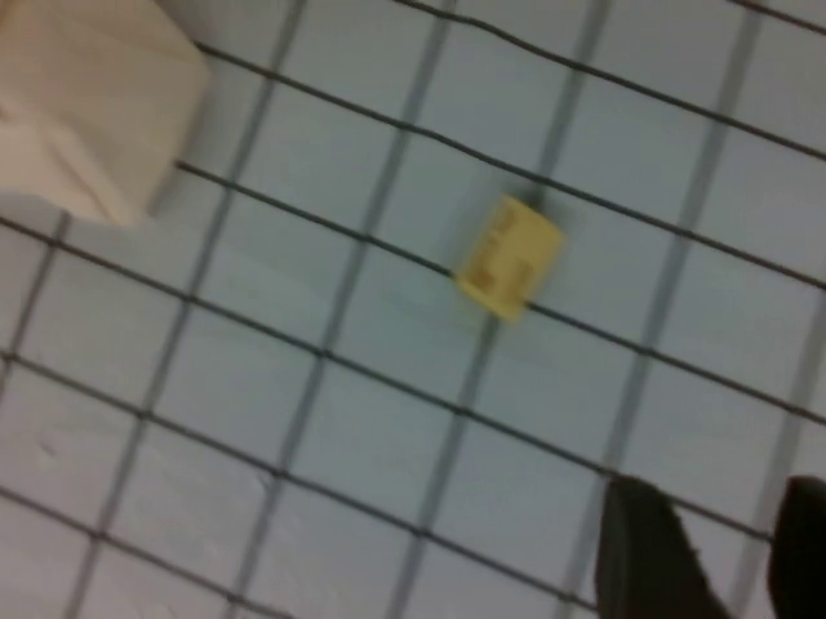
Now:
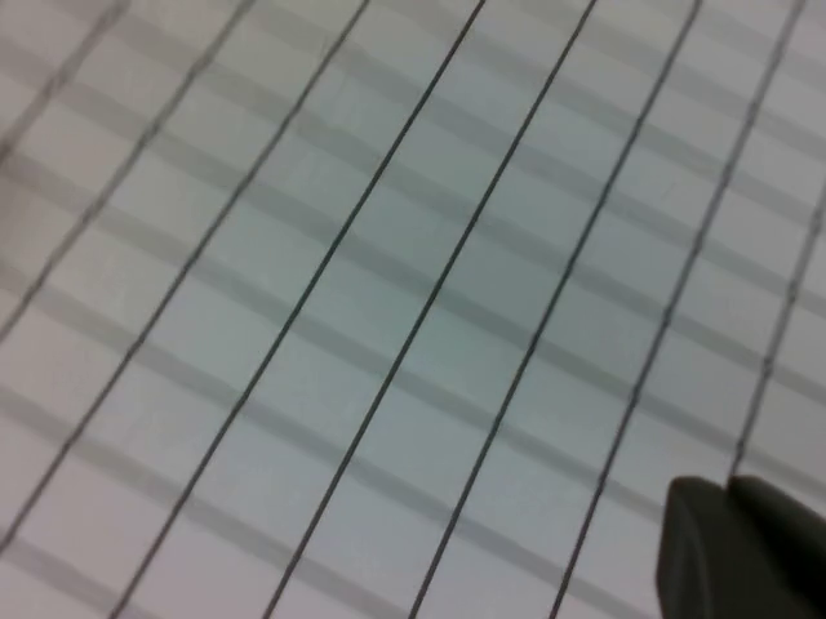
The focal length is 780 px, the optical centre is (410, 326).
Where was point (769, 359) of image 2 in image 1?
out of view
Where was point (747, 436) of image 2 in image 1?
out of view
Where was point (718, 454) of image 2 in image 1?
out of view
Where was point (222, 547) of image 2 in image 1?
out of view
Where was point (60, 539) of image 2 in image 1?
out of view
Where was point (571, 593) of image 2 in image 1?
out of view
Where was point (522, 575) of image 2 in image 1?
out of view
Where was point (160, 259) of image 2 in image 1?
out of view
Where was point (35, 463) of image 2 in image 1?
out of view
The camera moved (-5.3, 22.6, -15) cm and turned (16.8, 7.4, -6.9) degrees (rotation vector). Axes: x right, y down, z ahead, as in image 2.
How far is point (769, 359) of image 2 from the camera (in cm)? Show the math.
Match in image 1: out of view, so can't triangulate
Depth ≈ 36.6 cm
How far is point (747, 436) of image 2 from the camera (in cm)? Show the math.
Match in image 1: out of view, so can't triangulate
Depth ≈ 35.1 cm
